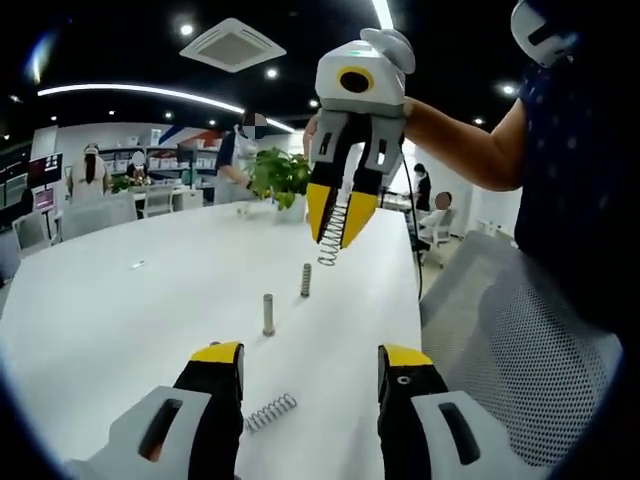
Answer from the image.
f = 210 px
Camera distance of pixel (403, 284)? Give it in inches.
About 16.7 in.
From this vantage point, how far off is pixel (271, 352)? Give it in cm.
About 22.3 cm.
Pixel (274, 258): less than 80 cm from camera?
Yes.
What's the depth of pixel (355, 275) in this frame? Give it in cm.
About 45.3 cm.
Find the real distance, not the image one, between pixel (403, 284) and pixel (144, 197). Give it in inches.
About 123.5 in.
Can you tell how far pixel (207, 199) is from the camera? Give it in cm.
About 392.1 cm.
